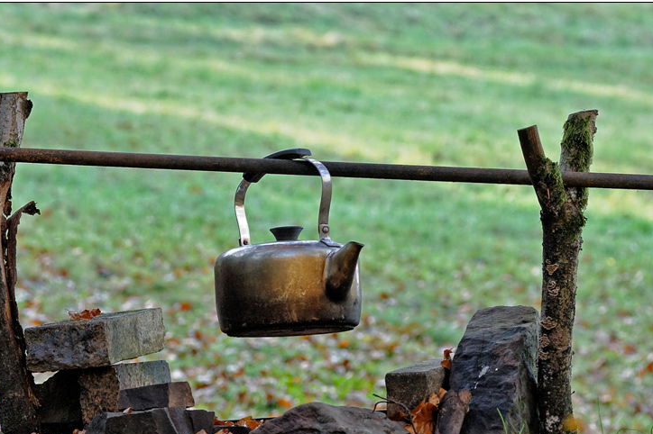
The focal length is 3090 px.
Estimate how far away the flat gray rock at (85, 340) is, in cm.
493.1
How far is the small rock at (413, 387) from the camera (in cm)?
492.1
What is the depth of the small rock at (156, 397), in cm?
501.9
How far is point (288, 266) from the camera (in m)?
4.710
